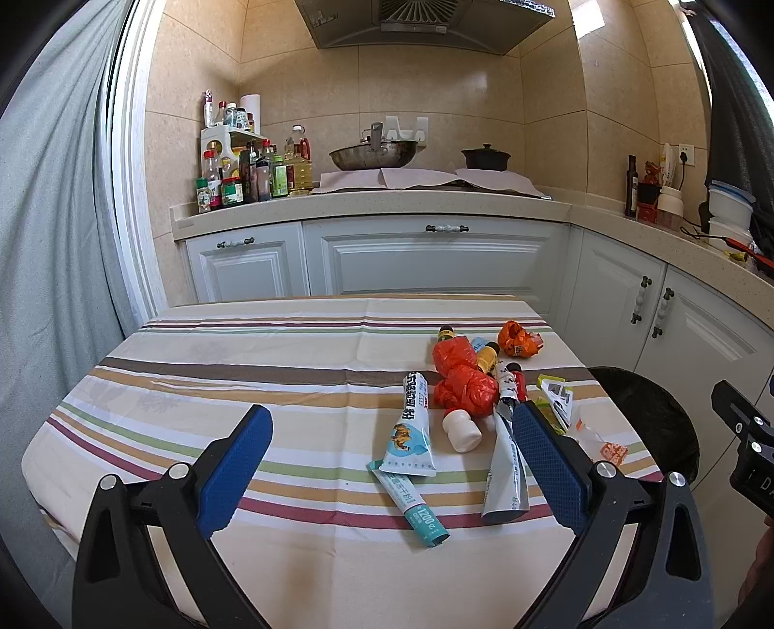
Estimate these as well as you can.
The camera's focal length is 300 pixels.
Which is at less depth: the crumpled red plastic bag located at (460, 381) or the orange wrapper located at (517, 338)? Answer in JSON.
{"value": "crumpled red plastic bag"}
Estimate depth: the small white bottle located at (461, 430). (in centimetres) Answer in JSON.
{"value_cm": 22.9}
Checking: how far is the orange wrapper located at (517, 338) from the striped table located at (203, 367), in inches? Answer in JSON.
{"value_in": 16.2}
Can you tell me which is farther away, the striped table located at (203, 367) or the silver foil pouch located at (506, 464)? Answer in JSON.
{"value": "striped table"}
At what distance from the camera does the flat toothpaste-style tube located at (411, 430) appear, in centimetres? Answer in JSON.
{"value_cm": 22.8}
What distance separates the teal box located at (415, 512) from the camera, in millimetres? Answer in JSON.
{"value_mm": 171}
